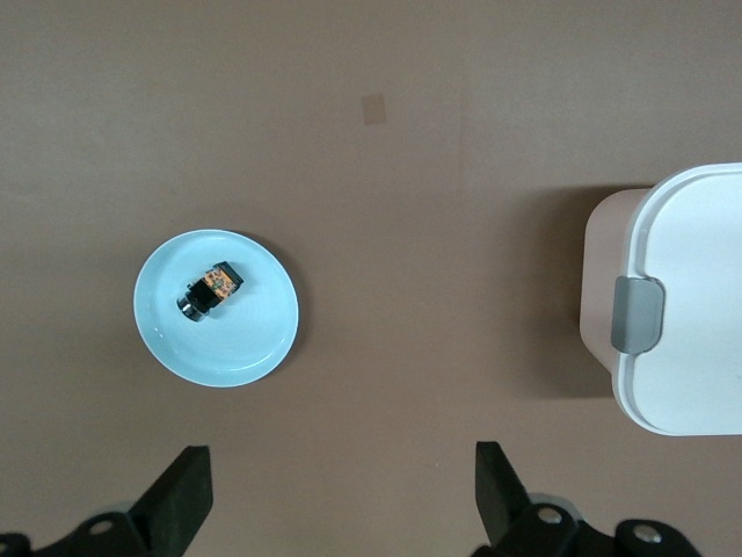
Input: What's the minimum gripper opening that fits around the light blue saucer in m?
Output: 0.186 metres
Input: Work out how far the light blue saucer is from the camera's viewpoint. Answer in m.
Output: 0.532 metres
